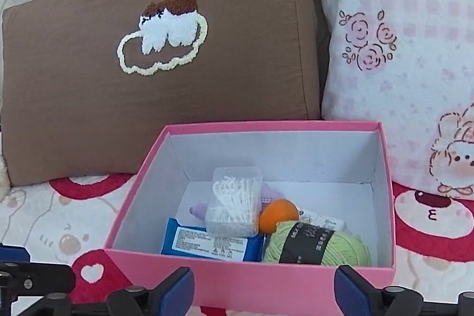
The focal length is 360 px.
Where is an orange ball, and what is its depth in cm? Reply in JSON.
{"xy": [277, 214], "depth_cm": 38.7}
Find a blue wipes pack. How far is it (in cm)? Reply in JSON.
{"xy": [214, 242], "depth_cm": 39.2}
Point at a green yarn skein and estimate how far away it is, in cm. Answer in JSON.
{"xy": [316, 245], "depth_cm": 33.0}
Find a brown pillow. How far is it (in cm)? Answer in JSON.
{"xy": [156, 54], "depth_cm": 42.1}
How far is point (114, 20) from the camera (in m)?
0.43
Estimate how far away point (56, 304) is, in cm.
7.9
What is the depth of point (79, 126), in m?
0.49
